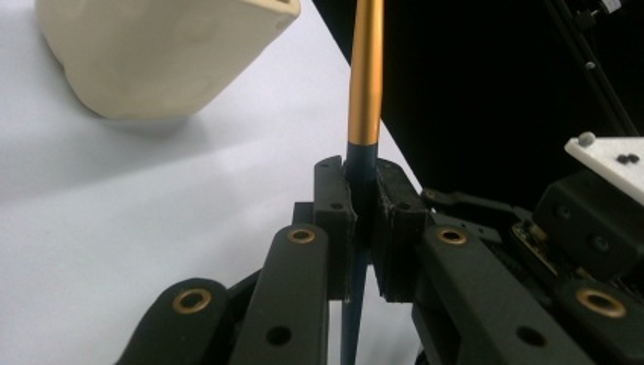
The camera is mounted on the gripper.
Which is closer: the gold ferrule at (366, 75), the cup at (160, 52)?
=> the gold ferrule
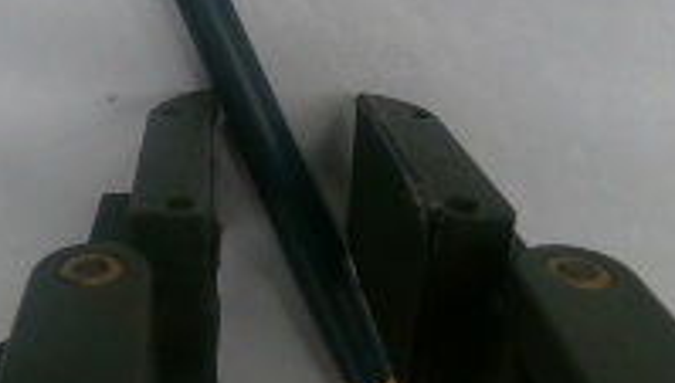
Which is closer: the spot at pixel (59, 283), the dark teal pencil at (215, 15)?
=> the spot at pixel (59, 283)
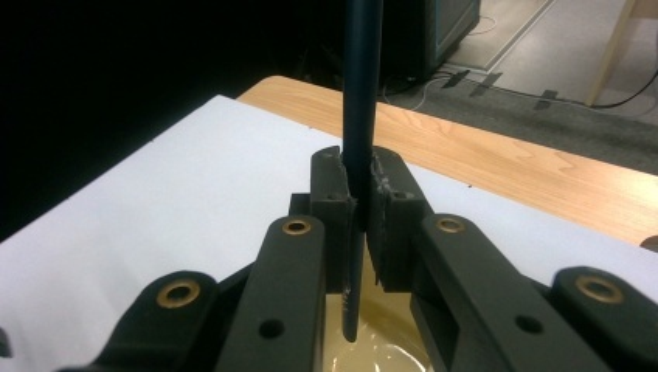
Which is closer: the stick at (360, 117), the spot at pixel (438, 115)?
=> the stick at (360, 117)
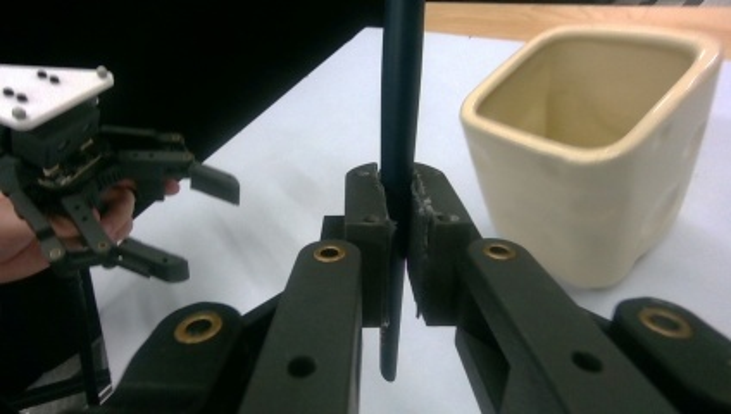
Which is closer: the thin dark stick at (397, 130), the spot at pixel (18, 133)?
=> the thin dark stick at (397, 130)
